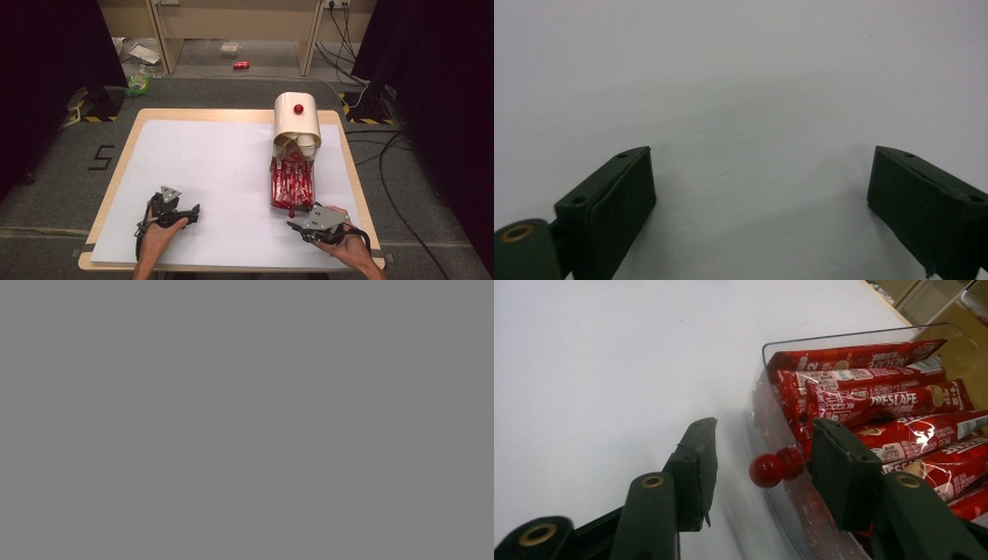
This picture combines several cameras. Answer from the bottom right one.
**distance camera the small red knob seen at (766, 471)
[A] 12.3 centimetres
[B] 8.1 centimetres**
[A] 12.3 centimetres

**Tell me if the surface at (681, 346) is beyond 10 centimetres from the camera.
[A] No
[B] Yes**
[B] Yes

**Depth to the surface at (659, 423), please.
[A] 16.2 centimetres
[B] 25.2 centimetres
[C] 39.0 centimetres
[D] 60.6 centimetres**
[A] 16.2 centimetres

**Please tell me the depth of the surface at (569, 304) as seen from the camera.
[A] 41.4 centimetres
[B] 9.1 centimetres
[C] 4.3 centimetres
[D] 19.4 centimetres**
[D] 19.4 centimetres

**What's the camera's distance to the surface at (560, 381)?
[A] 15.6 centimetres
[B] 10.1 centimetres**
[A] 15.6 centimetres

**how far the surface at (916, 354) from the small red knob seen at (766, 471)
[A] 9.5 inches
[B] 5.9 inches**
[B] 5.9 inches

